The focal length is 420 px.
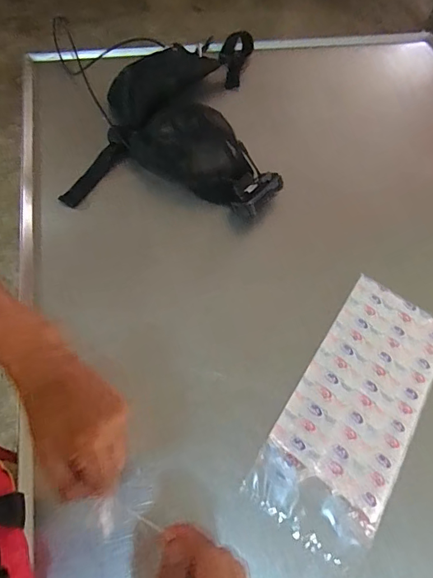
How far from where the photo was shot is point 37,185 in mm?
734

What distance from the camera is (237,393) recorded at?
622mm

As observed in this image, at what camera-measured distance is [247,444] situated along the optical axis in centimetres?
59.0

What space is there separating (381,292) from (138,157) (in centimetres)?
48.8

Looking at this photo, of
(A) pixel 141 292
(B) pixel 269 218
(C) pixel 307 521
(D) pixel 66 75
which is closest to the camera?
(C) pixel 307 521

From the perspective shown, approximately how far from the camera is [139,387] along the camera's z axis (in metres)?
0.607

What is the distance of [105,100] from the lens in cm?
83.6

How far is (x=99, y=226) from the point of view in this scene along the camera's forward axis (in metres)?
0.728

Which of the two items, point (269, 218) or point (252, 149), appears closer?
point (269, 218)

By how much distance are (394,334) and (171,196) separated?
0.435 m

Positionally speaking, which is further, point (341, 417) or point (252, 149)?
point (252, 149)

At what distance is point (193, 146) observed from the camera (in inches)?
29.44

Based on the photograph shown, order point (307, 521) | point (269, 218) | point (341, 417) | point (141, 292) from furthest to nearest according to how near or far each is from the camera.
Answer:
point (269, 218) → point (141, 292) → point (341, 417) → point (307, 521)

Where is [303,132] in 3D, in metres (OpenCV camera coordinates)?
(0.197, -0.357, 0.918)

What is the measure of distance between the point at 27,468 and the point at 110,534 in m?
0.136

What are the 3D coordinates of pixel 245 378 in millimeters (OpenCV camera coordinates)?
(40, 120, 632)

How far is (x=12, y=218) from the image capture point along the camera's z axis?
160.4 cm

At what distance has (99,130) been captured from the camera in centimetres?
80.8

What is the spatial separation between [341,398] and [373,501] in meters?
0.120

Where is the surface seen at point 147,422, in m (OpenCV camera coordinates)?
(-0.092, 0.169, 0.591)

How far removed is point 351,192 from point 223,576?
2.358 ft

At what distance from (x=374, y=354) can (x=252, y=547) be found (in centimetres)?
30.2

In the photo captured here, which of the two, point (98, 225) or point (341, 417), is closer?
point (341, 417)
